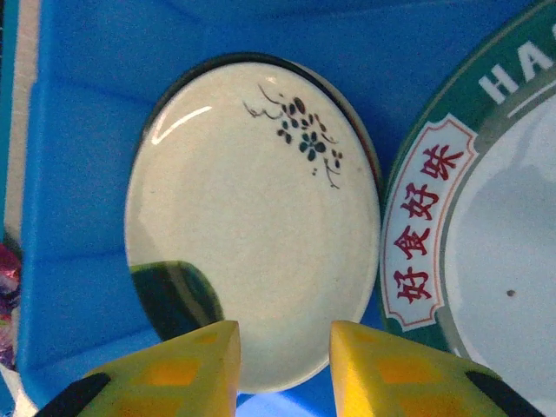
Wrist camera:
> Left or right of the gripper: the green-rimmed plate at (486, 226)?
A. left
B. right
B
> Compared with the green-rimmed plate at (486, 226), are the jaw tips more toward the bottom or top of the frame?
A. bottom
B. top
A
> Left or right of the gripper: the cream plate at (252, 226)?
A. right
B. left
B
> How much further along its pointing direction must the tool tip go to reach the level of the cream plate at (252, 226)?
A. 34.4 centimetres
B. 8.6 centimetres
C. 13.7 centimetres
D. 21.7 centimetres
B
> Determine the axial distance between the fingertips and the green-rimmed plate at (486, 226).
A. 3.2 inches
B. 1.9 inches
B
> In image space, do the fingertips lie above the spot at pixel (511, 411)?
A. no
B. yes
B
